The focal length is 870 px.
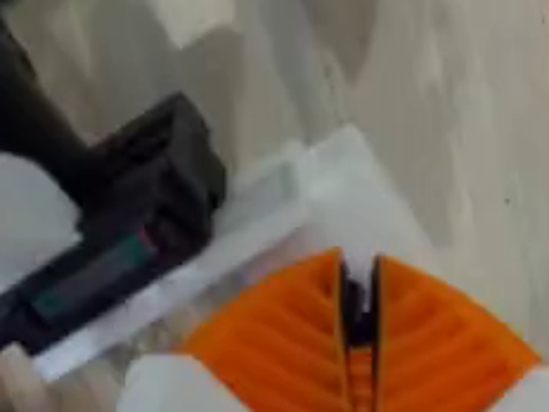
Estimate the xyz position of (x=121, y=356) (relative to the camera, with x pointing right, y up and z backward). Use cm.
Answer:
(-7.2, -7.2, -41.6)

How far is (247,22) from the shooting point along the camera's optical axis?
359 millimetres

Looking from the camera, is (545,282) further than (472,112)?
Yes

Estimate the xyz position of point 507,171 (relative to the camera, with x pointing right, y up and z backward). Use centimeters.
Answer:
(10.4, 1.5, -38.0)

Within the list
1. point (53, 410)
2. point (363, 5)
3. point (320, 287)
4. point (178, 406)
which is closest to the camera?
point (178, 406)

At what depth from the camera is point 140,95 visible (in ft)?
1.22

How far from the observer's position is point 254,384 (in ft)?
0.53

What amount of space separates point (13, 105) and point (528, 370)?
0.388ft

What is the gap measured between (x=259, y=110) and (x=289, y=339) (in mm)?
214

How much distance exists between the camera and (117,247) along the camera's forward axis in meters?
0.18

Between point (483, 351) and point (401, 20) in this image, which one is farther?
point (401, 20)

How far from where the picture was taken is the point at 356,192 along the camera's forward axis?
19.3 cm

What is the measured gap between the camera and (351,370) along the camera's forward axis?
0.17 m

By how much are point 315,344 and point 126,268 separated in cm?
4.3

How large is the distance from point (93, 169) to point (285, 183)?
0.04m

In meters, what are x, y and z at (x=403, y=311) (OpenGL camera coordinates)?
(0.026, -0.021, -0.174)

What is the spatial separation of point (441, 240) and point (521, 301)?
52 millimetres

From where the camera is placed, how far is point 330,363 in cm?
16.4

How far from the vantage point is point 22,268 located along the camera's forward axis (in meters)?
0.18

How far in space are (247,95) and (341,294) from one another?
20.2 centimetres

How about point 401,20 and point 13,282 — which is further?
point 401,20

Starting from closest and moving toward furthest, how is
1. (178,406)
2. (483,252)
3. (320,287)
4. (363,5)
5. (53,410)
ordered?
(178,406)
(320,287)
(363,5)
(483,252)
(53,410)

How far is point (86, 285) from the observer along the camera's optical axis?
0.18 m
